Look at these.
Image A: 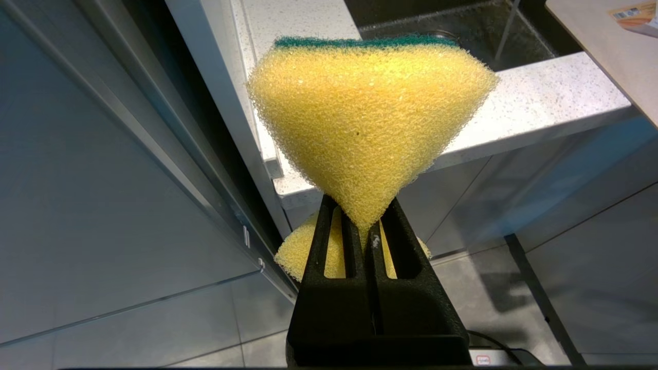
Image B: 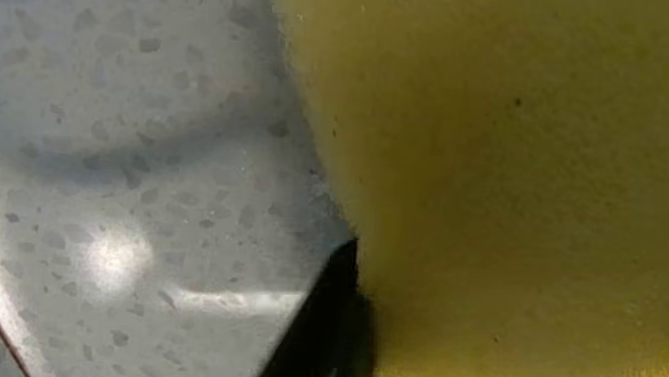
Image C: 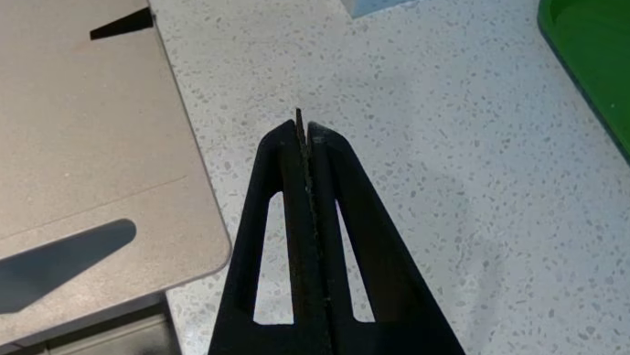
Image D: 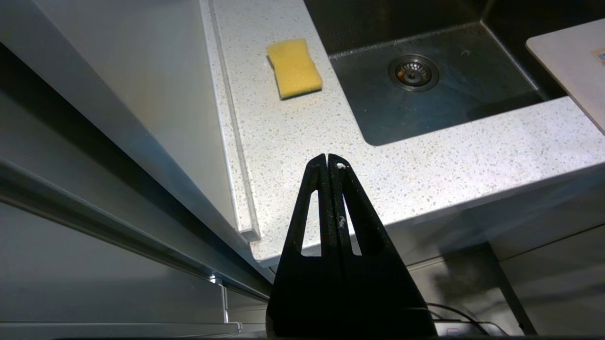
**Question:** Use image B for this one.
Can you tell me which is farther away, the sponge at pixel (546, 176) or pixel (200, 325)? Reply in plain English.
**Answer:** That's pixel (200, 325).

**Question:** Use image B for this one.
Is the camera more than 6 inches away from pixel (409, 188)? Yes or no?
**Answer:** no

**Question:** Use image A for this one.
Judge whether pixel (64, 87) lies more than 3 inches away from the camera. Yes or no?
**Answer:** yes

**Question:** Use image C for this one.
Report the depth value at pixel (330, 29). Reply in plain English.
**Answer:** Approximately 16.3 inches.

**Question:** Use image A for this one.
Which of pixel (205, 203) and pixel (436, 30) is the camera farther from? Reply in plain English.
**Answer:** The more distant is pixel (436, 30).

